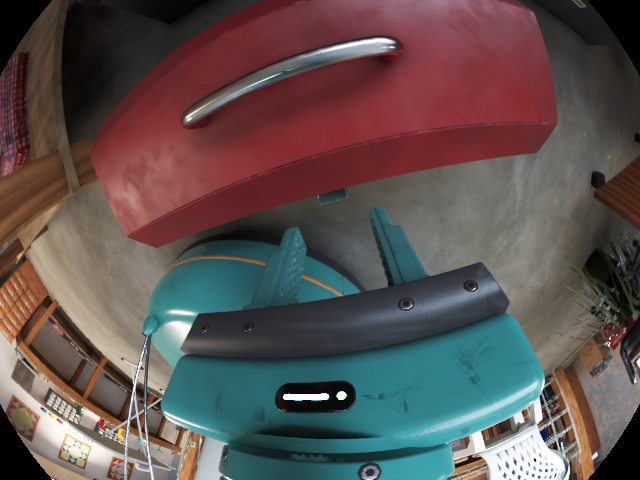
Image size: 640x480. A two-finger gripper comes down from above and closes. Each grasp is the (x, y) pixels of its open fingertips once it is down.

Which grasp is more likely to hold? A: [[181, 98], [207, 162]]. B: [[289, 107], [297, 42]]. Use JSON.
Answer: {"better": "B", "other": "off_balance"}

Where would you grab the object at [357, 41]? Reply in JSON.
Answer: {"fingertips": [[278, 54], [295, 102]]}

